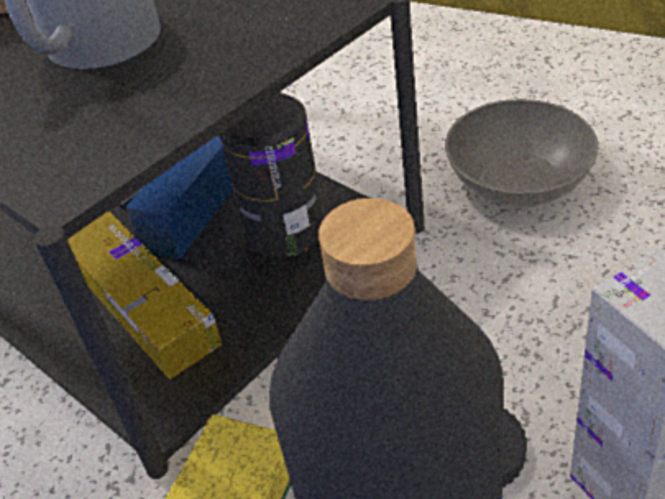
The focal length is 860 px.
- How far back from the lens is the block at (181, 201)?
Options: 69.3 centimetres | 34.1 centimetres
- 69.3 centimetres
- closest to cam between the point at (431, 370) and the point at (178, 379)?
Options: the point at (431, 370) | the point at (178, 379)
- the point at (431, 370)
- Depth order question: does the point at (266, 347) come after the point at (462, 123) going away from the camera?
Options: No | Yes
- No
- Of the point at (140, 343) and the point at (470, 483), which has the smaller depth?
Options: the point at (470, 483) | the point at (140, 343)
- the point at (470, 483)
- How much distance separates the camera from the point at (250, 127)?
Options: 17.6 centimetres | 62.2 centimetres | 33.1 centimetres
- 62.2 centimetres
